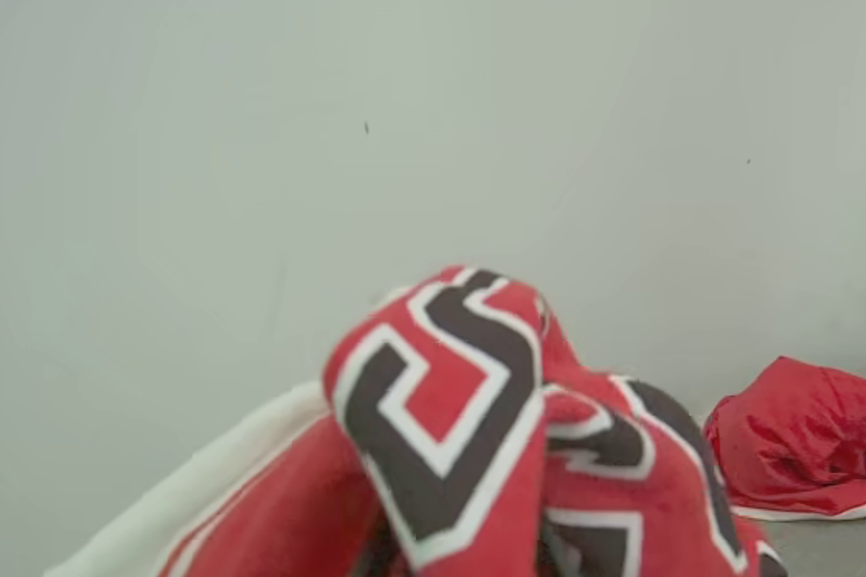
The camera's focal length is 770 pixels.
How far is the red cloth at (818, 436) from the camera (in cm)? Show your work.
Actual size ≈ 11.1 cm
Edges: (806, 364), (832, 515)
Size in the image = √((832 - 806)² + (515 - 364)²) = 153 px
Distance = focal length · actual size / size in the image = 770 · 11.1 / 153 = 55.9 cm
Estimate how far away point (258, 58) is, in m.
0.576
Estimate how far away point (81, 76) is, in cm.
51.2
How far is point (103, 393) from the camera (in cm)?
59.6
